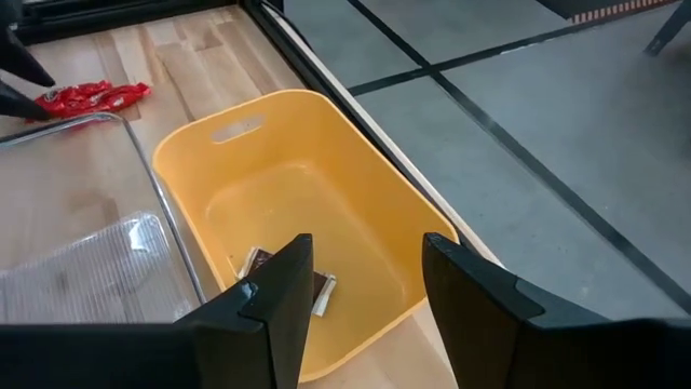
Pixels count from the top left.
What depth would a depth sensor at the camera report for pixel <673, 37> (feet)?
6.9 ft
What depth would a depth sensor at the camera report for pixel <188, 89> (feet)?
1.4 ft
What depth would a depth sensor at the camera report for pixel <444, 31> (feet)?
7.1 ft
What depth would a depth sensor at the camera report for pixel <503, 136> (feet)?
5.4 ft
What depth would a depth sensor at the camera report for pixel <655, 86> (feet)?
6.4 ft
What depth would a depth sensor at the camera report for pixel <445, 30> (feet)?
7.1 ft
